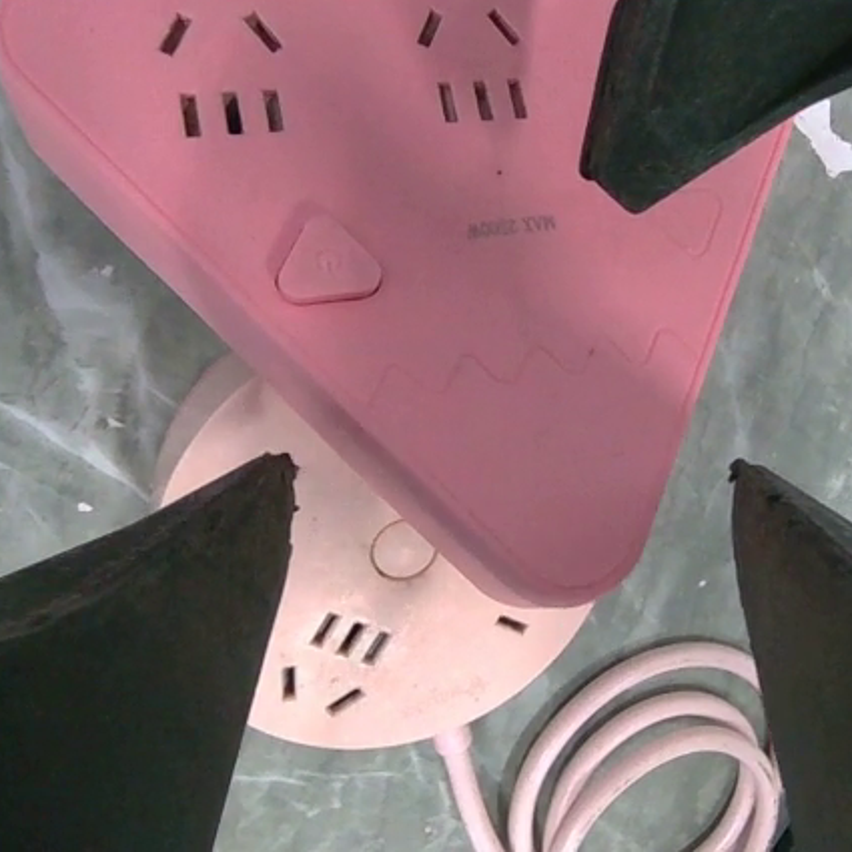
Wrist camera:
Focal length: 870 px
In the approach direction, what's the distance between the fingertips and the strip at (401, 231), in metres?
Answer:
~0.026 metres
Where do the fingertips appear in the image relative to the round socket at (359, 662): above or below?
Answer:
above
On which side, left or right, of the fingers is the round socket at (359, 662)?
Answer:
left
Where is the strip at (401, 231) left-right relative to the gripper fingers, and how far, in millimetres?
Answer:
left 17 millimetres
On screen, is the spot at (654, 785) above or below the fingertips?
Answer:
below
